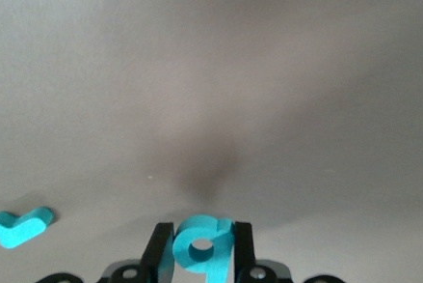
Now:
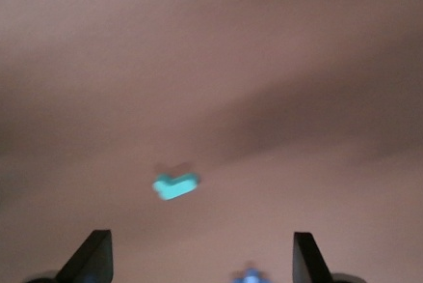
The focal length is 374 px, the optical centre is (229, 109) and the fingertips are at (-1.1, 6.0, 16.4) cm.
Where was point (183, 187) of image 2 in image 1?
[31, 229]
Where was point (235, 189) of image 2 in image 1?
[107, 227]
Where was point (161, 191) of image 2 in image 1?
out of view
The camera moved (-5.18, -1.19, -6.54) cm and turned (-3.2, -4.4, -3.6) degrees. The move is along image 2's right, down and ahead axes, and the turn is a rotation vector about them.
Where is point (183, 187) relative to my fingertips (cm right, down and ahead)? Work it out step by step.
Same point in image 1: (31, 229)
Lens distortion: small
Corrected for the turn = (31, 229) rotated by (3.2, 4.4, 3.6) degrees = (63, 191)
Disparity in x = 63 - 183 = -120 px
Pixels from centre = 63 - 229 = -166 px
Depth = (focal length * move right - pixels from centre * move ahead) / disparity = (374 * (-5.18) - (-166) * (-6.54)) / (-120) = (-1937.32 - 1085.64) / (-120) = -3022.96 / (-120) = 25.2 cm
Right of the camera = (x - centre x) * depth / focal length = (183 - 229) * 25.2 / 374 = -3.1 cm
Down from the camera = (y - centre y) * depth / focal length = (187 - 109) * 25.2 / 374 = 5.3 cm
From the fingertips = (right, down, depth) - fingertips = (-3.1, 5.3, 25.2) - (-1.1, 6.0, 16.4) = (-2.0, -0.7, 8.8) cm
Would the fingertips close on that exact spot? no
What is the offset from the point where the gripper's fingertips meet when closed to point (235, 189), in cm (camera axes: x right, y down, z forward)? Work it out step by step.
Same point in image 1: (107, 227)
Lens distortion: small
Corrected for the turn = (107, 227) rotated by (3.2, 4.4, 3.6) degrees = (133, 195)
Disparity in x = 133 - 235 = -102 px
Pixels from centre = 133 - 229 = -96 px
Depth = (focal length * move right - pixels from centre * move ahead) / disparity = (374 * (-5.18) - (-96) * (-6.54)) / (-102) = (-1937.32 - 627.84) / (-102) = -2565.16 / (-102) = 25.1 cm
Right of the camera = (x - centre x) * depth / focal length = (235 - 229) * 25.1 / 374 = 0.4 cm
Down from the camera = (y - centre y) * depth / focal length = (189 - 109) * 25.1 / 374 = 5.4 cm
From the fingertips = (right, down, depth) - fingertips = (0.4, 5.4, 25.1) - (-1.1, 6.0, 16.4) = (1.5, -0.6, 8.7) cm
Would the fingertips close on that exact spot? no
